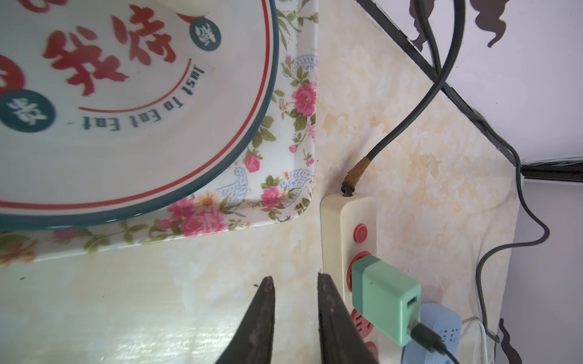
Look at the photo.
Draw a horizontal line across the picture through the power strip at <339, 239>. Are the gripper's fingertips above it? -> no
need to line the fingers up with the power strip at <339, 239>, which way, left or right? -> right
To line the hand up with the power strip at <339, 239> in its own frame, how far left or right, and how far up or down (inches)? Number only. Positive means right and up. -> [1.6, -1.6]
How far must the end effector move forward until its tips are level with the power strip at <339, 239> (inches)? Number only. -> 3.0
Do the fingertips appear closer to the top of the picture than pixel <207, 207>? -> no
